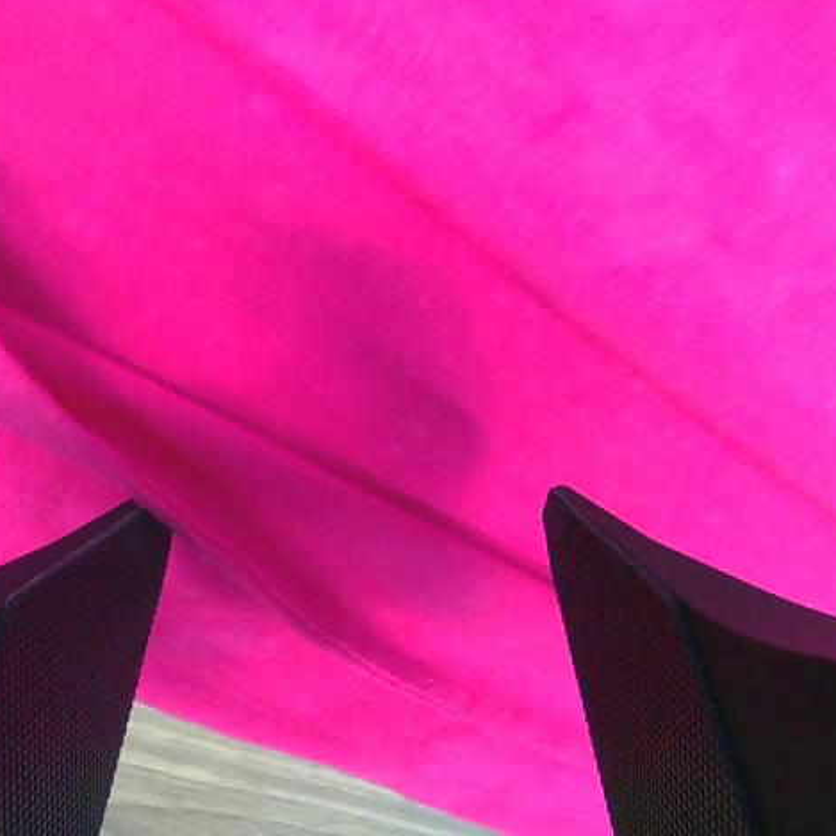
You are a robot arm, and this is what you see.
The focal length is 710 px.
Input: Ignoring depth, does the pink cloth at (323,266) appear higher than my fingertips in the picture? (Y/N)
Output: Y
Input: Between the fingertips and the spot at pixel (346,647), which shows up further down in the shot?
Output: the spot at pixel (346,647)
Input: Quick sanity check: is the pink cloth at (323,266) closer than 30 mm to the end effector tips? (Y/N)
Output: N
